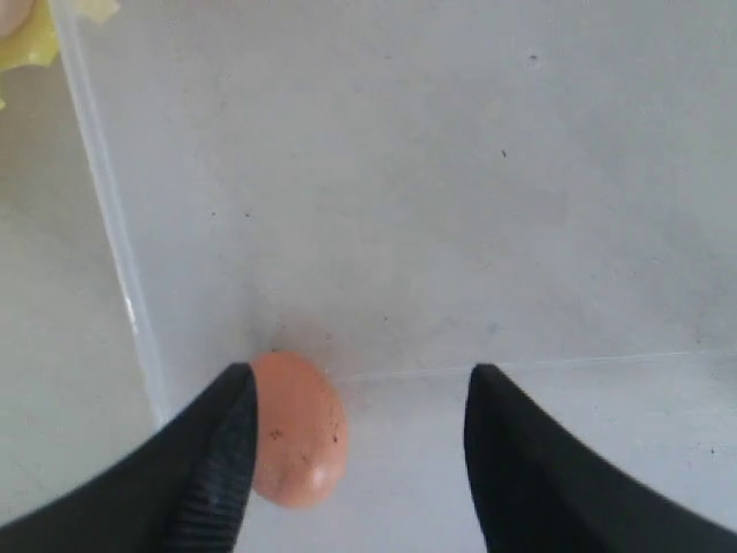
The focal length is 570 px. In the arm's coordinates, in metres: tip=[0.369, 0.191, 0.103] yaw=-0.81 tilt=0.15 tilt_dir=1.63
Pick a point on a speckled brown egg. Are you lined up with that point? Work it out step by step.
Speckled brown egg: at (302, 429)
Going straight down, the gripper lands at: (391, 268)
Error right in the image ≈ -0.027 m
Error up in the image ≈ -0.047 m
Image right, in the arm's axes = (cos(yaw), sin(yaw)) = (cos(-0.81), sin(-0.81)) = (0.689, -0.724)
Image up, in the arm's axes = (-sin(yaw), cos(yaw)) = (0.724, 0.689)
Move = error right · image right + error up · image up = -0.027 · (0.689, -0.724) + (-0.047) · (0.724, 0.689) = (-0.053, -0.013) m
New position = tip + move = (0.369, 0.191) + (-0.053, -0.013) = (0.316, 0.178) m
Distance to move = √((-0.053)² + (-0.013)²) = 0.055 m
Lined up (within 0.02 m)? 0.055 ≥ 0.02, so no
